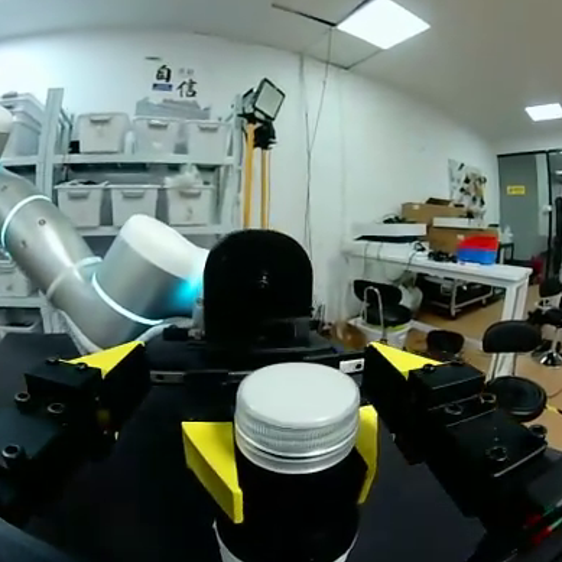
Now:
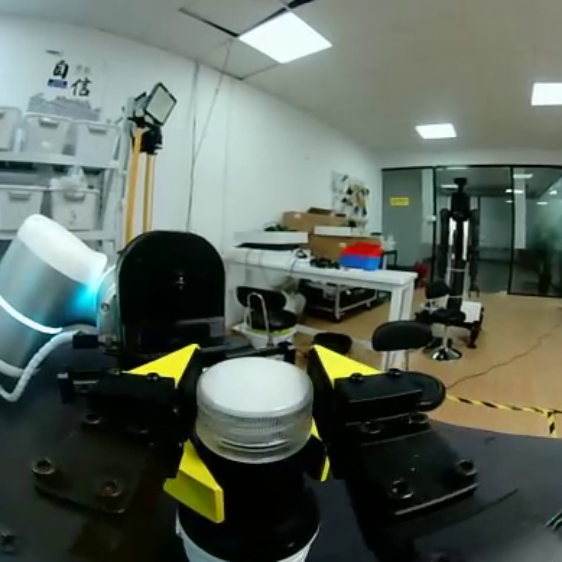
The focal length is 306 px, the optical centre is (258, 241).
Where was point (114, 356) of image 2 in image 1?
[197, 350]
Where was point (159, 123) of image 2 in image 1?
[270, 118]
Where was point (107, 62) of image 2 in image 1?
[210, 63]
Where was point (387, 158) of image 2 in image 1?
[502, 143]
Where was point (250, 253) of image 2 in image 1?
[369, 246]
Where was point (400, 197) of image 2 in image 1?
[517, 185]
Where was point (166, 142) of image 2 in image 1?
[280, 136]
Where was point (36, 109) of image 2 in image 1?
[144, 112]
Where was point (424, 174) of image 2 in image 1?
[538, 159]
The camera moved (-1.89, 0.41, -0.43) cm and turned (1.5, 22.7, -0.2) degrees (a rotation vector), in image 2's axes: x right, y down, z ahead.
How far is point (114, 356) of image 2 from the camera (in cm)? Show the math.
Match in image 1: (197, 350)
Lens distortion: too large to triangulate
Estimated depth ≈ 16.5 cm
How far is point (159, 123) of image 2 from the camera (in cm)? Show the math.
Match in image 1: (270, 118)
Lens distortion: too large to triangulate
Estimated depth ≈ 171.3 cm
